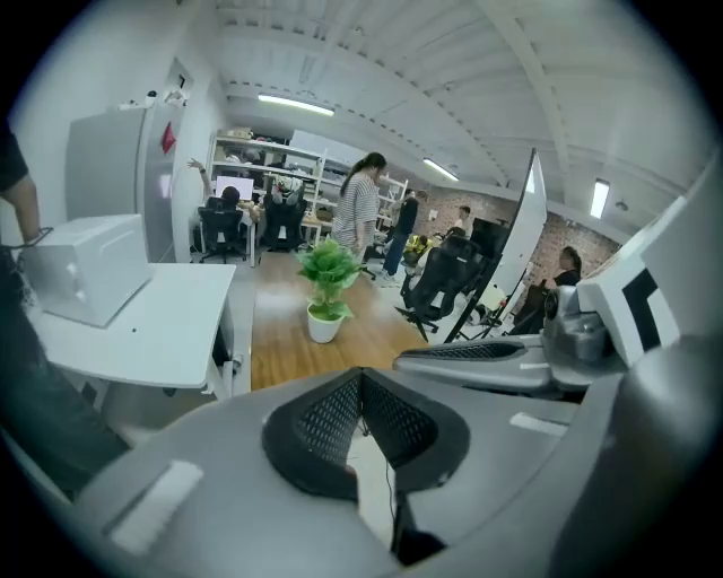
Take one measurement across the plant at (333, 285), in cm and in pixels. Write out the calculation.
True size: about 19.7 cm
Edge pixels: (321, 243), (342, 316)
Apparent size = sqrt((342 - 321)^2 + (316 - 243)^2) = 76 px
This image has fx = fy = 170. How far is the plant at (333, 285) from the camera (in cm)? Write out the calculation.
Distance = focal length * true size / apparent size = 170 * 19.7 / 76 = 44.1 cm
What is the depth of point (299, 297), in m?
0.671
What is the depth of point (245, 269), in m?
2.210
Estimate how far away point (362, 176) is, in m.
1.297
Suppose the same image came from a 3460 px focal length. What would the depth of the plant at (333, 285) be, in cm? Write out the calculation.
Distance = focal length * true size / apparent size = 3460 * 19.7 / 76 = 896.9 cm
